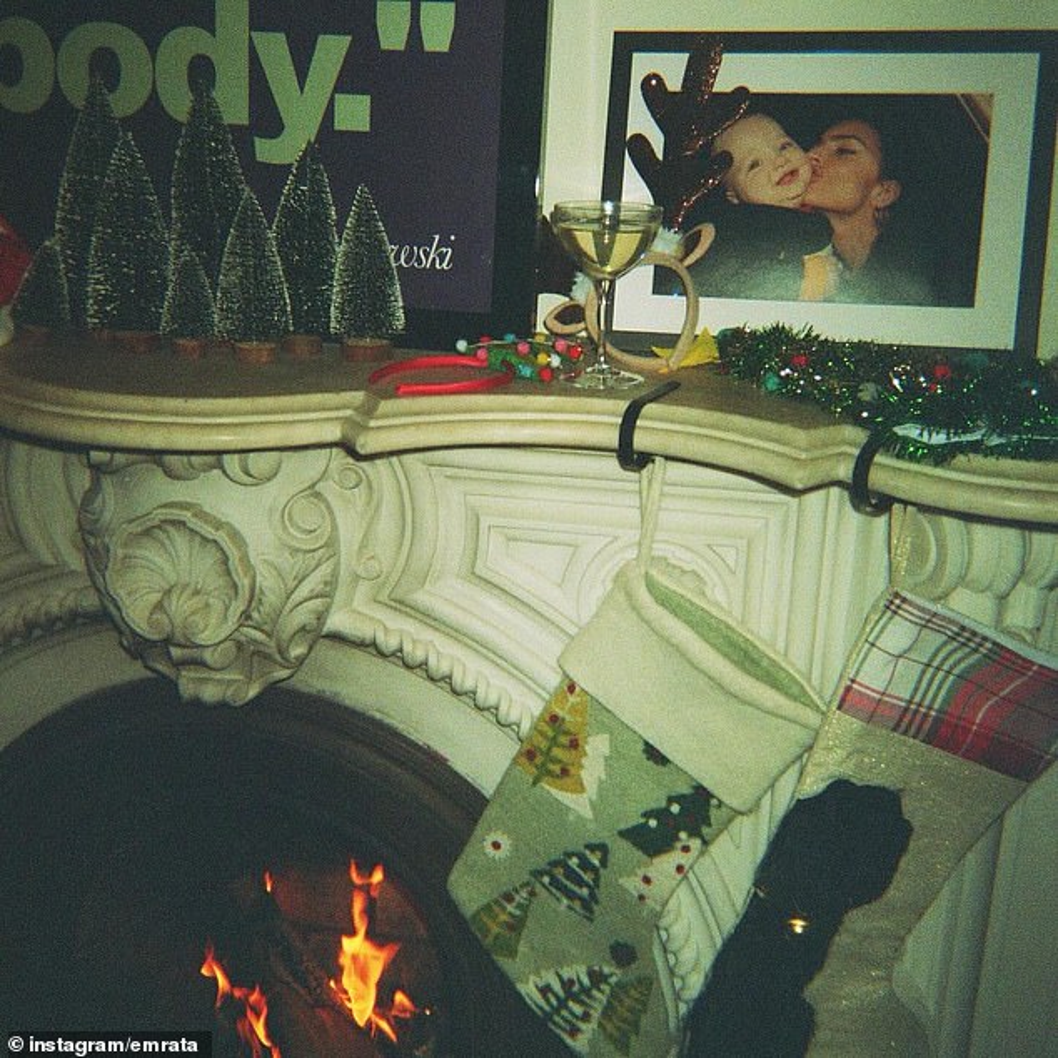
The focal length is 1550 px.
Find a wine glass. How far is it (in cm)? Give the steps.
Location: (603, 264)
Edge pixels: (604, 387), (606, 202)
Size in pixels = sqrt((606 - 604)^2 + (387 - 202)^2) = 185 px
Actual size: about 15.7 cm
Depth = focal length * actual size / size in pixels = 1550 * 15.7 / 185 = 131.5 cm
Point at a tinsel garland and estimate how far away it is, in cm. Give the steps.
Location: (908, 391)
Edge pixels: (721, 351), (1055, 424)
Size in pixels = sqrt((1055 - 721)^2 + (424 - 351)^2) = 342 px
Actual size: about 27.5 cm
Depth = focal length * actual size / size in pixels = 1550 * 27.5 / 342 = 124.6 cm
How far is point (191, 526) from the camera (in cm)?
138.2
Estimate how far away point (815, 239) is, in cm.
143.8
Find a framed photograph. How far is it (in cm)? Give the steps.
Location: (930, 162)
Edge pixels: (603, 179), (1047, 189)
Size in pixels = sqrt((1047 - 603)^2 + (189 - 179)^2) = 444 px
Actual size: about 40.3 cm
Depth = focal length * actual size / size in pixels = 1550 * 40.3 / 444 = 140.7 cm
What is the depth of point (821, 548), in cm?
136.9
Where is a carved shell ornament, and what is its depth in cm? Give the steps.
Location: (181, 576)
Edge pixels: (114, 539), (246, 613)
Size in pixels = sqrt((246 - 114)^2 + (613 - 539)^2) = 151 px
Actual size: about 13.4 cm
Depth = focal length * actual size / size in pixels = 1550 * 13.4 / 151 = 137.5 cm
